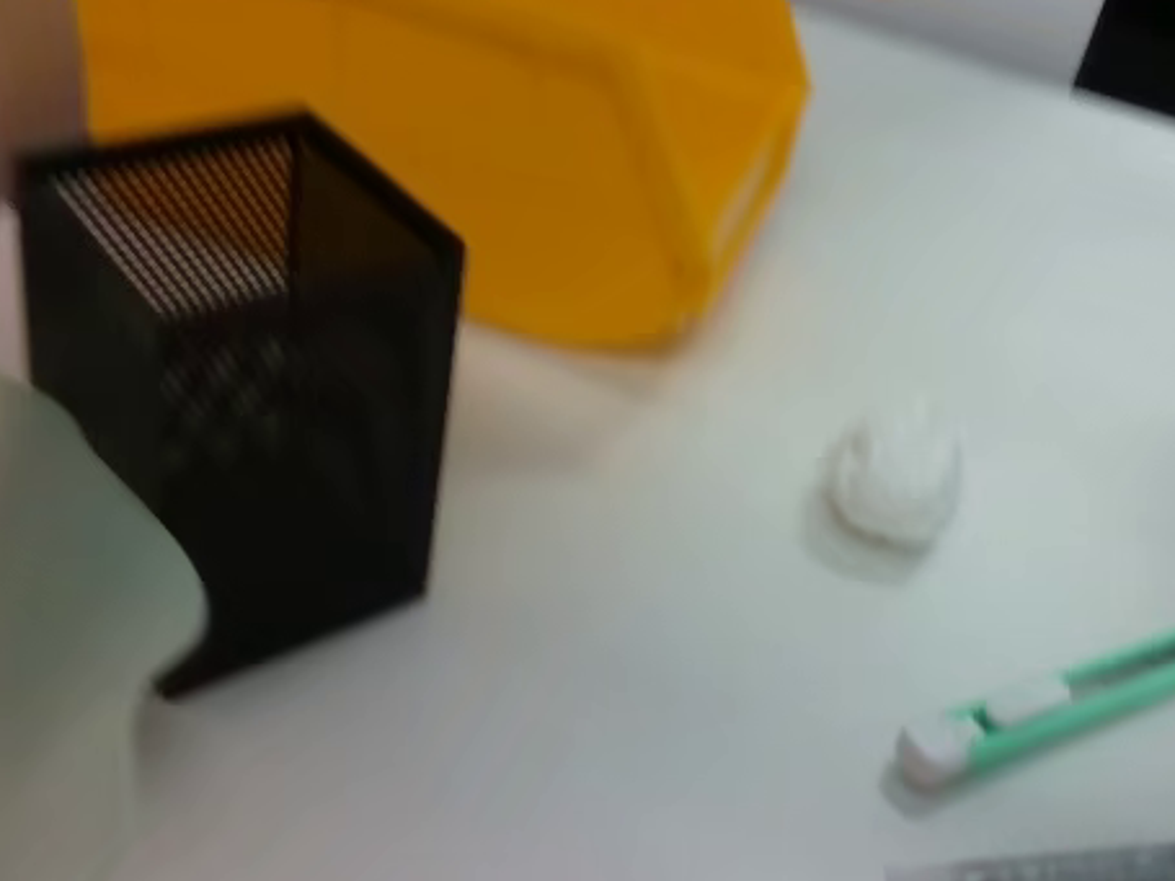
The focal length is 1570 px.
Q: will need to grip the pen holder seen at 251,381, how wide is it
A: Roughly 8.2 centimeters.
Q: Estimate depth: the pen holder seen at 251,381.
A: Roughly 32.8 centimeters.
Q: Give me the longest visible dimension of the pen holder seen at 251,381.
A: Roughly 12.7 centimeters.
